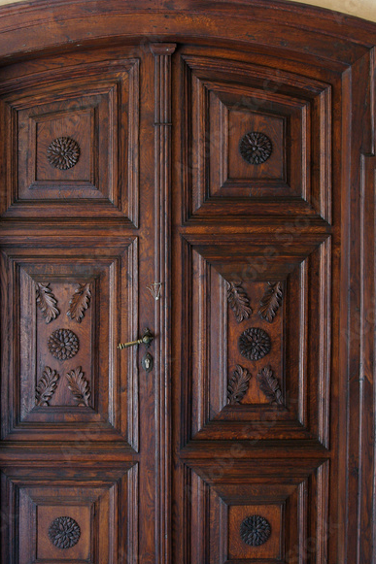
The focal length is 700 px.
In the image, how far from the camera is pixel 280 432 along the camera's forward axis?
2.97 metres

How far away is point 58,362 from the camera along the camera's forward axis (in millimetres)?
2935

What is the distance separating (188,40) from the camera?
2.83m

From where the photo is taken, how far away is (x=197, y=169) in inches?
115

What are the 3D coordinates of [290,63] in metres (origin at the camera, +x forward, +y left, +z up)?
(2.91, -0.42, 0.90)

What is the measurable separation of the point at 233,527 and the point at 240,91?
1845 millimetres

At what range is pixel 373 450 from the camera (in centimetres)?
285

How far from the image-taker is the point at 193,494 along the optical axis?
9.72 ft

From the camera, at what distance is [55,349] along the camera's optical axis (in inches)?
115

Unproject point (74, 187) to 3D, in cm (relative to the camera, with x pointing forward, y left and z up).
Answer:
(292, 48, 40)

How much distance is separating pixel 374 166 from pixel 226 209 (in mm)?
613

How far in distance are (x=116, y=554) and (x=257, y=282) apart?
1306mm

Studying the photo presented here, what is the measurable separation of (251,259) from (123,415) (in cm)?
85

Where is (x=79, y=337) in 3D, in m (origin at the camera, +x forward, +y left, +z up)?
(2.94, 0.46, -0.24)

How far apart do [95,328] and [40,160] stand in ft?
2.45

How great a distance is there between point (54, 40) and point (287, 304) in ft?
4.71

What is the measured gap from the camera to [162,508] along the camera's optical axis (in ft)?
9.53

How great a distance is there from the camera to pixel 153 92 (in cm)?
290
